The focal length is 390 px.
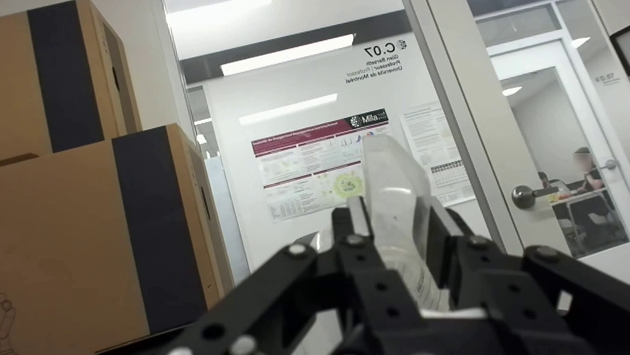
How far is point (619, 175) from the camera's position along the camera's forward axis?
262.5cm

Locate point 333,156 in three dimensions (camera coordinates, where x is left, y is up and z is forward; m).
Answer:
(-0.106, 0.124, 2.298)

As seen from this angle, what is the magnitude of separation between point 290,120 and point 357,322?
7.362 ft

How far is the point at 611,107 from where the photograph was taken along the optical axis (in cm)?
260.8

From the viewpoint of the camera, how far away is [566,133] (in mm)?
2698

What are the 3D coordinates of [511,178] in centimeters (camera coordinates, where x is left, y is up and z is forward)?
(-79.5, -0.5, 157.3)

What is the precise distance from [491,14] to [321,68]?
51.64 inches

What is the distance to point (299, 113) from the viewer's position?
2323 millimetres

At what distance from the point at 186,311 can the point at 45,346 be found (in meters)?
0.32

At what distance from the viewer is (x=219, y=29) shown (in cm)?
236.3

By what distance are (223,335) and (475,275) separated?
6.6 cm

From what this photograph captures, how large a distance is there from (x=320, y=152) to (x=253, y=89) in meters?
0.55

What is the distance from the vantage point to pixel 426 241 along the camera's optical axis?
0.15 metres

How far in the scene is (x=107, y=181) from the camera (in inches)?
38.88

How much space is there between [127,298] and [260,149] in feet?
4.62

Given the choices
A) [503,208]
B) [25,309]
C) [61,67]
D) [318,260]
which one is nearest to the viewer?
[318,260]

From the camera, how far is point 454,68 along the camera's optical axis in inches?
66.44

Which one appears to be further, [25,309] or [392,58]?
[392,58]

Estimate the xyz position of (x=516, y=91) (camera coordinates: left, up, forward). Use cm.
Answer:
(-142.4, 60.6, 275.0)

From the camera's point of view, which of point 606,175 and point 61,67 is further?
point 606,175

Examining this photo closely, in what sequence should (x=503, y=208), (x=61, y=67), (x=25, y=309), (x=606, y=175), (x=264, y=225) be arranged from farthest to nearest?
(x=606, y=175) > (x=264, y=225) > (x=503, y=208) > (x=61, y=67) > (x=25, y=309)

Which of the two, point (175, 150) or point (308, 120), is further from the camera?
point (308, 120)

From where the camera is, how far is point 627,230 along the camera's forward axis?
2562mm
